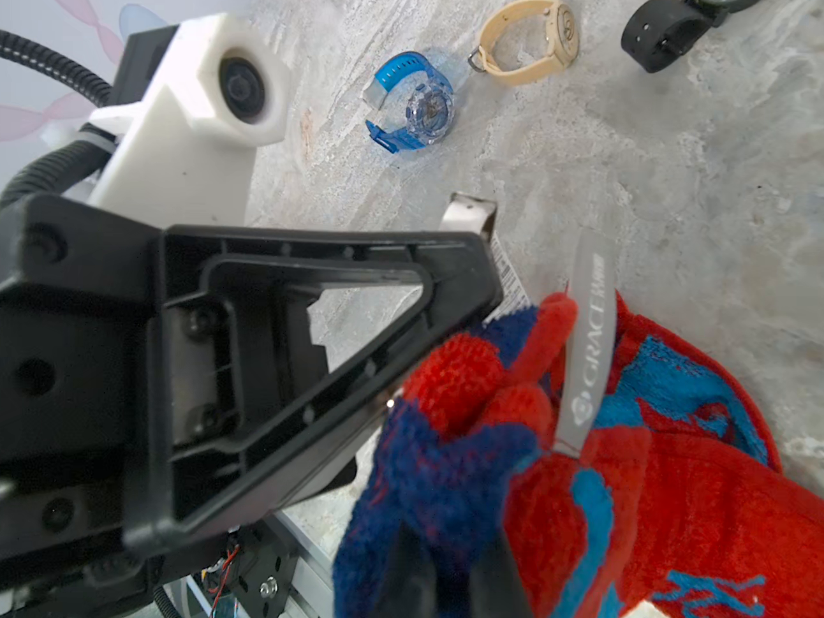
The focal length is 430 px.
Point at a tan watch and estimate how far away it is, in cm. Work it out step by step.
Location: (522, 6)
Opposite edges: (468, 62), (574, 22)
Size in pixels = sqrt((574 - 468)^2 + (62 - 22)^2) = 113 px
Physical size: about 7.7 cm
Depth = focal length * physical size / size in pixels = 430 * 7.7 / 113 = 29.3 cm
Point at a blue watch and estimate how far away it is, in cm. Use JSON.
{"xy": [429, 107], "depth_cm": 30.6}
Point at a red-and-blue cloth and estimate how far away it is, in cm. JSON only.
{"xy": [676, 522], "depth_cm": 19.1}
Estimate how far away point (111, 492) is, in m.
0.091
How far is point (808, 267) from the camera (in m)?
0.193
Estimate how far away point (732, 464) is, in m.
0.187
